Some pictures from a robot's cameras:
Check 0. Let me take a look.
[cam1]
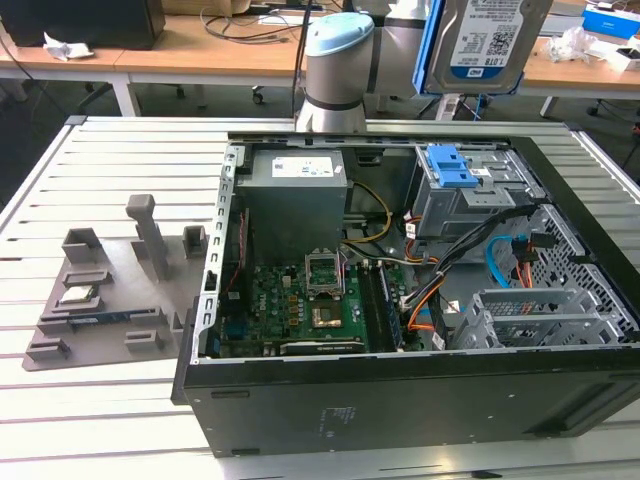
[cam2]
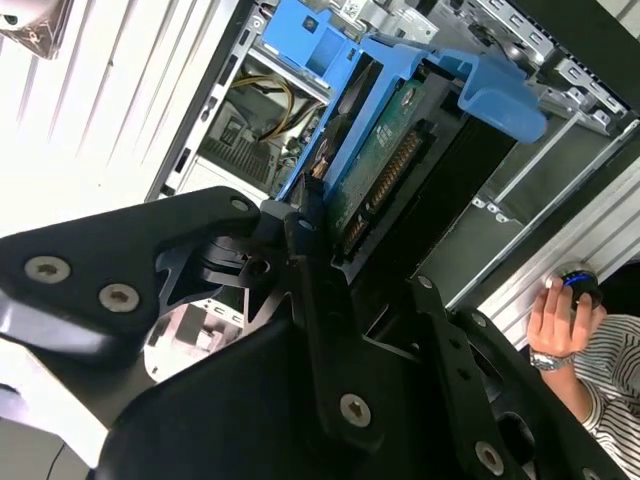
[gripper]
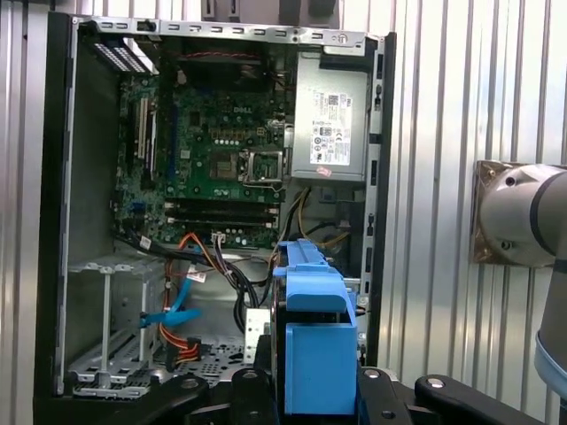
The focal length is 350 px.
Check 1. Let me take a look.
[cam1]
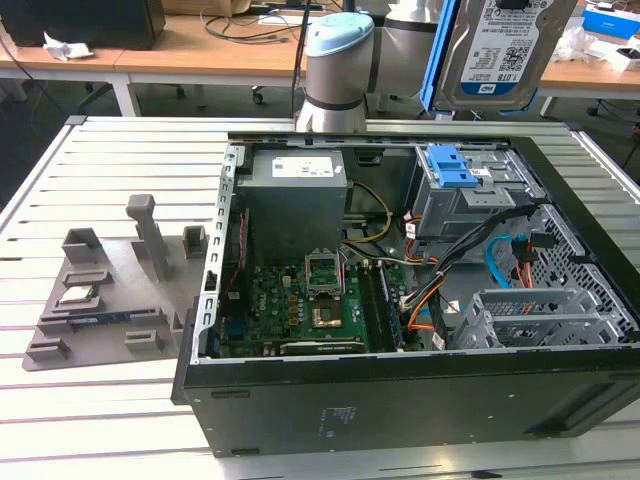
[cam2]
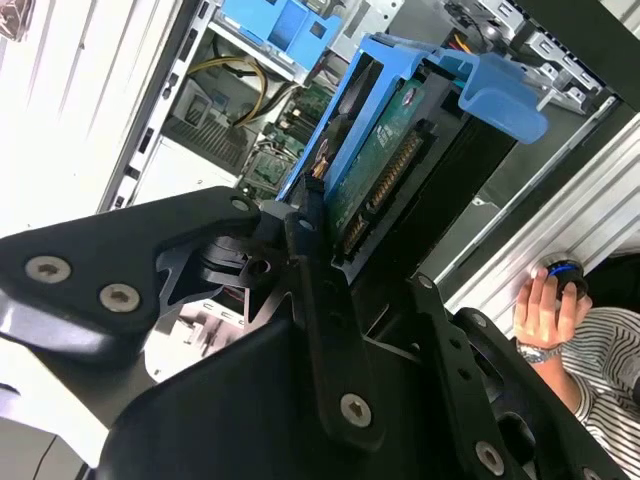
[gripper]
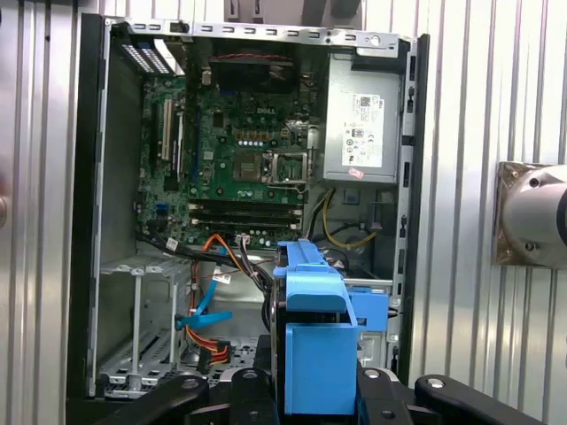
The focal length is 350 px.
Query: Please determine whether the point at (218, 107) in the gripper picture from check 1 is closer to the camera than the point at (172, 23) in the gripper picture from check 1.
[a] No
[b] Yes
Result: a
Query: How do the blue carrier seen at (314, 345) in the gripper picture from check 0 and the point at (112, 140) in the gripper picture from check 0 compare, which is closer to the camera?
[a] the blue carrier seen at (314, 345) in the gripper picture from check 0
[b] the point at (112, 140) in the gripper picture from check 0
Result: a
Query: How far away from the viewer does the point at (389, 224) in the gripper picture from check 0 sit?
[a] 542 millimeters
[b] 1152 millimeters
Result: a
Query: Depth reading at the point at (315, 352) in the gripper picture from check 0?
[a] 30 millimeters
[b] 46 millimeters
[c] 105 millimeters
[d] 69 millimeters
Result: c
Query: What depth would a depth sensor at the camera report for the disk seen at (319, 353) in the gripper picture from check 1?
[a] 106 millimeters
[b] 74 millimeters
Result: a
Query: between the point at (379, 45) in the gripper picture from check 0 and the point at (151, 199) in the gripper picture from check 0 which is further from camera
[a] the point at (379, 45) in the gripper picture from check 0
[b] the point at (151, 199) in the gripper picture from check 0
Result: b
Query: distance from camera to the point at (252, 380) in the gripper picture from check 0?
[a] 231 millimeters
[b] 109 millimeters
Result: b
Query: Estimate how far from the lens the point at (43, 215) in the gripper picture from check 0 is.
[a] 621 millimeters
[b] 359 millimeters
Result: b
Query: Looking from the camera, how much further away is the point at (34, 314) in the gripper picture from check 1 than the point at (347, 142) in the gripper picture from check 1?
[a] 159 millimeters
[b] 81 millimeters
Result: a
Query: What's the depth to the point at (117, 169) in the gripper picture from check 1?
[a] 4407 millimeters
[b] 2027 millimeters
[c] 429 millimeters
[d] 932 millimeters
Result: c
